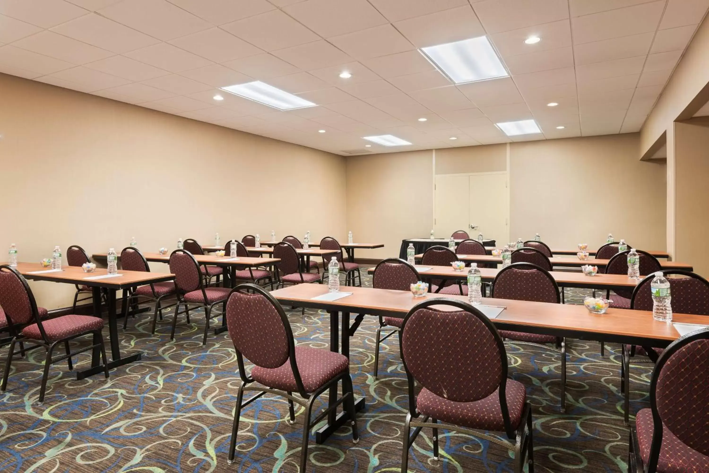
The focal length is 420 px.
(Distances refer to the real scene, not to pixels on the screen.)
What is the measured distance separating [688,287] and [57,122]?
262 inches

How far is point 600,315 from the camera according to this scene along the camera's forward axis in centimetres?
219

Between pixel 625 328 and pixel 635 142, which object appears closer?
pixel 625 328

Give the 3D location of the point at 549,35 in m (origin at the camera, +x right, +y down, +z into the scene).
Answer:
(1.80, -1.86, 3.87)

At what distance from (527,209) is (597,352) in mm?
6298

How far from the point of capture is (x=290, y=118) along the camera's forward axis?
7.14 m

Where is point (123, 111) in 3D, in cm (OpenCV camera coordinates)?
(-336, -182, 610)

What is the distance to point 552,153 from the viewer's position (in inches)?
370

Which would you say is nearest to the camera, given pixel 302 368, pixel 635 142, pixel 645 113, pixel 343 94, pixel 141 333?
pixel 302 368

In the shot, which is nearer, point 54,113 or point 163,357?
point 163,357

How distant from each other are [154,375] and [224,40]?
3053 millimetres

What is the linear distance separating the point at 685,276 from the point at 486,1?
2.54 meters

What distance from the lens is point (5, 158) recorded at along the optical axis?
15.7 ft

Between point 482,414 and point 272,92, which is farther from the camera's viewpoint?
point 272,92

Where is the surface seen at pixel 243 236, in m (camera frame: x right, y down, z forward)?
(-2.19, 0.01, 8.23)

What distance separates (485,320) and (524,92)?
5090 mm

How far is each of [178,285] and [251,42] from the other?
260 cm

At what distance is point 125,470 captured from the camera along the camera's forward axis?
2117 mm

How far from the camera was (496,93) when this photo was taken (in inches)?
225

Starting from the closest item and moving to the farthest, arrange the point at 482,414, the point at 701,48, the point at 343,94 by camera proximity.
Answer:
the point at 482,414
the point at 701,48
the point at 343,94

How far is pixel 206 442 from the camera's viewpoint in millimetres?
2363

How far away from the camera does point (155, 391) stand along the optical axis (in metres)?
3.10

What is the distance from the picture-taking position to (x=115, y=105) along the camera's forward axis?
6.00 m
